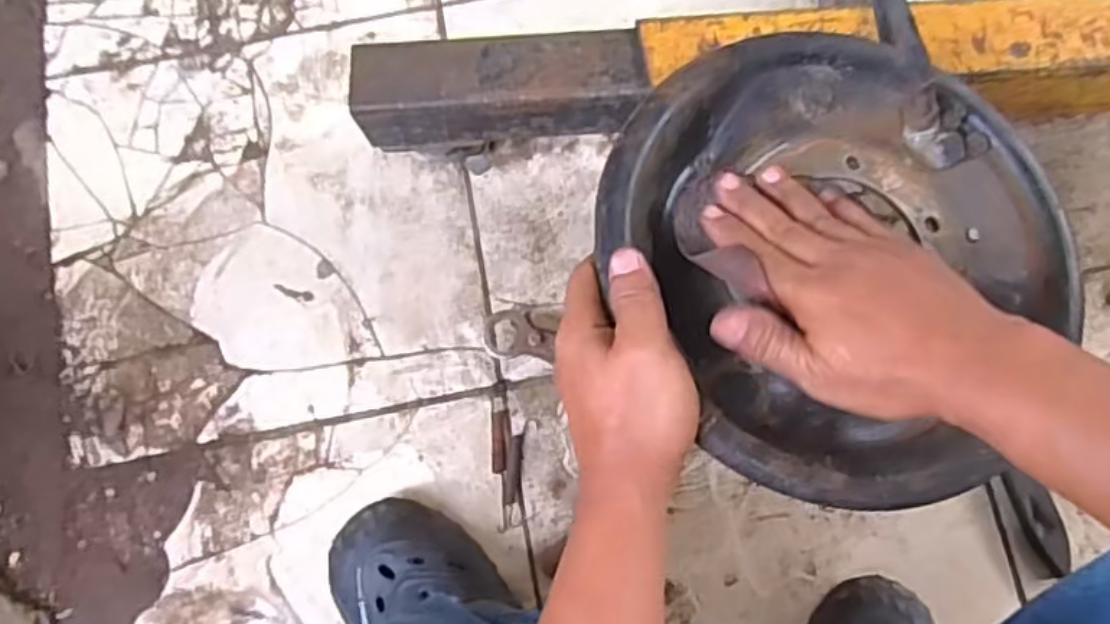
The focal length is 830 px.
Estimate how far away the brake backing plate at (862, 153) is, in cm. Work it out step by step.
Edge pixels: (597, 271), (1081, 274)
Real span ≈ 26.2 cm
Span in pixels = √((1081 − 597)² + (274 − 271)²) = 484 px
Depth = focal length × real span ÷ span in pixels = 830 × 26.2 ÷ 484 = 44.9 cm
